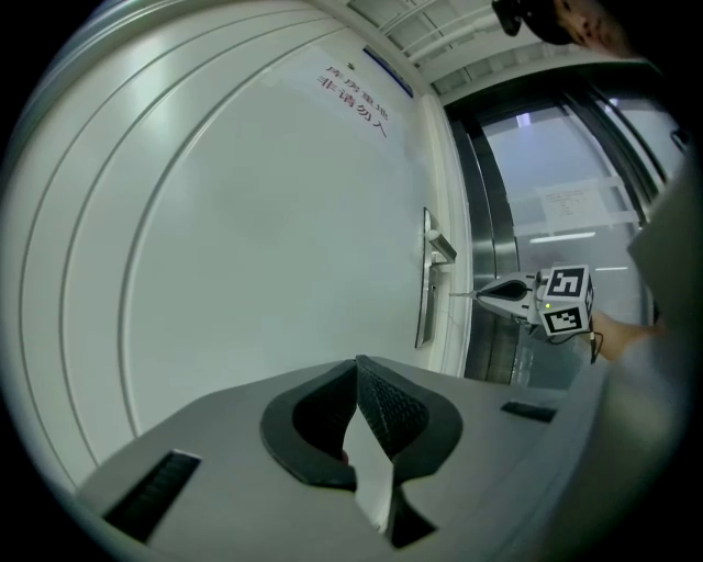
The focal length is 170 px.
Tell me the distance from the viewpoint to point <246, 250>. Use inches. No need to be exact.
Close to 6 in.
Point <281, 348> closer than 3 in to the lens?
no
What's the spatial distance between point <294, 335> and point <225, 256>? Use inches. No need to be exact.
The distance is about 4 in.
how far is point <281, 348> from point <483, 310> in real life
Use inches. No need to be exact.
They're about 28 in apart.
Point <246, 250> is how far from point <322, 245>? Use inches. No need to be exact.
That's roughly 3 in.
